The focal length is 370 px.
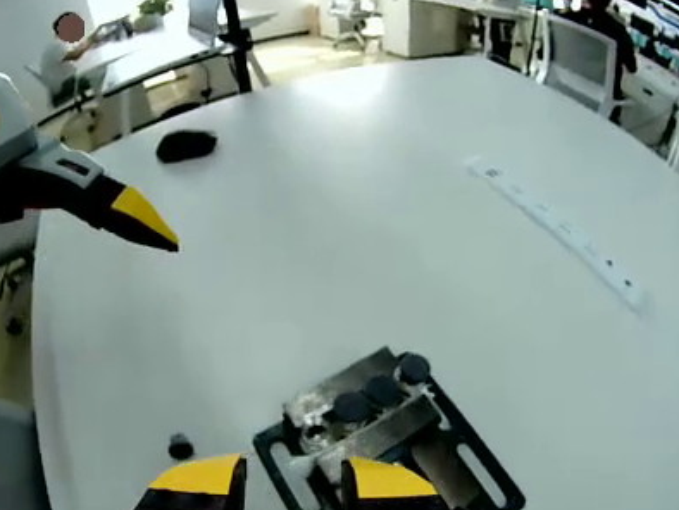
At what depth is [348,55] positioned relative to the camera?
3493 mm

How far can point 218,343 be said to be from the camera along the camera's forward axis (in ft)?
0.937

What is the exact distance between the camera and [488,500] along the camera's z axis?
0.590 feet

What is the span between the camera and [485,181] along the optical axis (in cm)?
45.9

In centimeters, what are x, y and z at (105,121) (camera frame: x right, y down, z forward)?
(-194.3, -121.5, 253.7)

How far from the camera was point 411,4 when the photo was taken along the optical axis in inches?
118.44

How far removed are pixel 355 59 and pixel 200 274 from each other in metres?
3.684

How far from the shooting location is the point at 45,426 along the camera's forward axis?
21.3 cm

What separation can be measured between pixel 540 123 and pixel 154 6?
2.900 m

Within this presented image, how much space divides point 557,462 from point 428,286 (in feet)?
0.636

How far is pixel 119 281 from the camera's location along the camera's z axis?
0.333 metres

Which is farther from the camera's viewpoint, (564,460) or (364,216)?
(364,216)

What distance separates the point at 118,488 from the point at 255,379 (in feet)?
0.459

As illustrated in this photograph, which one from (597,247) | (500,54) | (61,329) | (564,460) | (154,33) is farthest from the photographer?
(500,54)

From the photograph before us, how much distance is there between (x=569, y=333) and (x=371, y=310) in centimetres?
19.5

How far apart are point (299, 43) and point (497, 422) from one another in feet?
15.374

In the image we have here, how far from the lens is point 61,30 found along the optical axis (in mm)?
1973

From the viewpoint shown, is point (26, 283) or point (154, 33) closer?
point (26, 283)

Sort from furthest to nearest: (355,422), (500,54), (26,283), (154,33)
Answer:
(500,54)
(154,33)
(26,283)
(355,422)

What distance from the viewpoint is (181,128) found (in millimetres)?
591

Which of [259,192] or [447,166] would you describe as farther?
[447,166]

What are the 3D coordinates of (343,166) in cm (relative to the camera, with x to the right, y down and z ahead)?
(0.8, -11.7, 47.5)

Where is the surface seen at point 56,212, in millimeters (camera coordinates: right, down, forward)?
(-424, -76, 432)
